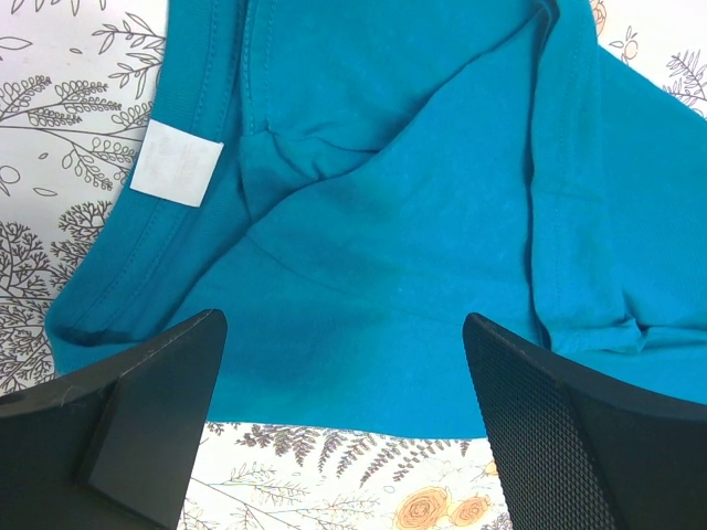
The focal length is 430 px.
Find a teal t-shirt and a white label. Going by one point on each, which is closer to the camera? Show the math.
Teal t-shirt: pixel (435, 162), depth ≈ 17.2 cm
White label: pixel (178, 160), depth ≈ 14.6 cm
Comparison: 14.6 < 17.2
Answer: white label
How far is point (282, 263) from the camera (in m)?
0.169
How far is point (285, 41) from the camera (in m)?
0.144
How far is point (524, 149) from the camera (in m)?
0.187
